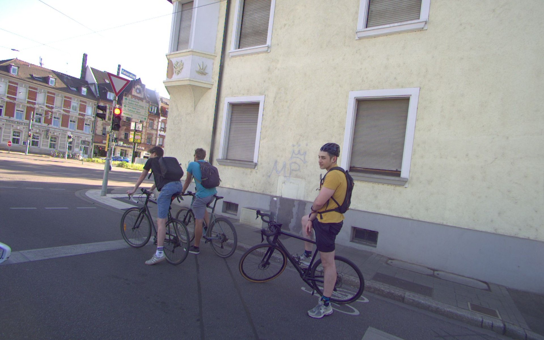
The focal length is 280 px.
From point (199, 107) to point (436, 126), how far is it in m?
7.05

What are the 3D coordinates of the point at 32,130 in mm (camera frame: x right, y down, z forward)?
(-40006, -7524, 46453)

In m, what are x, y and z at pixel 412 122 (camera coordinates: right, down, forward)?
(3.02, -1.15, 6.08)

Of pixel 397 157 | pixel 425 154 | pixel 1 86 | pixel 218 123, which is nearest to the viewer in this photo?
pixel 425 154

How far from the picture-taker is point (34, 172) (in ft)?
49.2

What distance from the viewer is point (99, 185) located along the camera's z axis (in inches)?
535

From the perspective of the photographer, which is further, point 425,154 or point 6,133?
point 6,133

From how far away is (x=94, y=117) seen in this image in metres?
54.3

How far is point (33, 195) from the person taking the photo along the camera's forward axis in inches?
343

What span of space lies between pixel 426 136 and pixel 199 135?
6.74 m

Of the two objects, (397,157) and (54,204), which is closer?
(397,157)

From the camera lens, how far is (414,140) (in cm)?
604

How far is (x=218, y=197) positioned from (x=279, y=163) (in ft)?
9.61

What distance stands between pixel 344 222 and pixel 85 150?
206ft

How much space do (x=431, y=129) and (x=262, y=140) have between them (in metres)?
4.25

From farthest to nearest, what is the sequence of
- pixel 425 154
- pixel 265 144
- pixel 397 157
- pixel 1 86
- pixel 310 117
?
pixel 1 86, pixel 265 144, pixel 310 117, pixel 397 157, pixel 425 154

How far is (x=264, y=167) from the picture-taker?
315 inches

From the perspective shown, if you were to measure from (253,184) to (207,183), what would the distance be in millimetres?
3297

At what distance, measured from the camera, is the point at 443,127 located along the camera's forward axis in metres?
5.78

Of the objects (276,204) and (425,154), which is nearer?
(425,154)

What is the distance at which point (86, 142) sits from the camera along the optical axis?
177ft

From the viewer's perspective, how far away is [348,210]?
10.7 ft

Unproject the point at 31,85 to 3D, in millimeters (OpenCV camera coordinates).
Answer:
(-39638, -14484, 45845)
